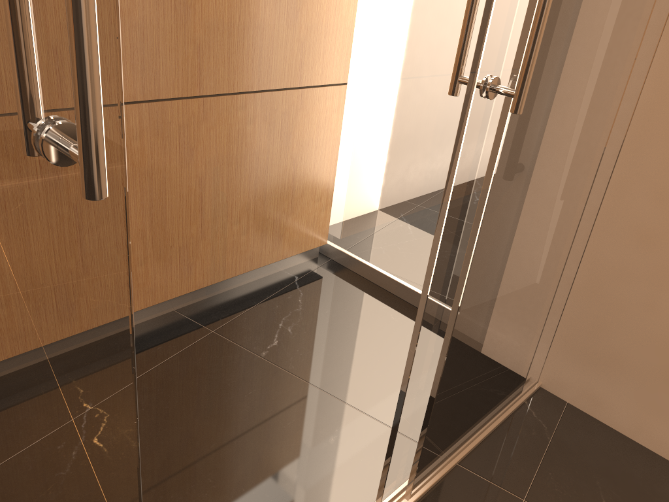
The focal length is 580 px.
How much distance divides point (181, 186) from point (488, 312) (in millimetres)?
1256

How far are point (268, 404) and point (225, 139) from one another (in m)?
1.03

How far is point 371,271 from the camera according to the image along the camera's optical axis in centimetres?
293

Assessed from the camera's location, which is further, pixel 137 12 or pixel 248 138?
pixel 248 138

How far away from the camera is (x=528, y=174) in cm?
143

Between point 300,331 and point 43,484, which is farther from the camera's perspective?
point 300,331

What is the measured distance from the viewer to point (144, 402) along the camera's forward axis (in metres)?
2.01

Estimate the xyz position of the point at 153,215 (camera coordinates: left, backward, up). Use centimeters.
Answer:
(68, -218, 13)

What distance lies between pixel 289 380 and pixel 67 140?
1739mm

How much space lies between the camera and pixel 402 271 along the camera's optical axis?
2803 mm

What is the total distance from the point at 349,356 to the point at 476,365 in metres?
0.76

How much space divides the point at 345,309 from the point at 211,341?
25.8 inches

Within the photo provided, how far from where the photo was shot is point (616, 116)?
1734 mm

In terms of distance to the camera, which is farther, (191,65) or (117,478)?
(191,65)

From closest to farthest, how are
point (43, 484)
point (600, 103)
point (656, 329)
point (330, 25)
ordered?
point (43, 484) < point (600, 103) < point (656, 329) < point (330, 25)

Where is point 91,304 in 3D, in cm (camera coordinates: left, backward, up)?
(29, -70, -6)

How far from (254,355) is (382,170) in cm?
105

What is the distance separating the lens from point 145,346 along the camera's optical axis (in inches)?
89.8

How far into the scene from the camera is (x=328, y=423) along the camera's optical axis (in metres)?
2.03

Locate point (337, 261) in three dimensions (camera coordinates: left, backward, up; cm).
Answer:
(-2, -309, -6)

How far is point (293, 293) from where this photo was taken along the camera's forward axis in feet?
9.06

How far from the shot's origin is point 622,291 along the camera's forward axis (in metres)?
2.03

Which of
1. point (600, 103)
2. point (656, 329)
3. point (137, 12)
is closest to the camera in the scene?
point (600, 103)
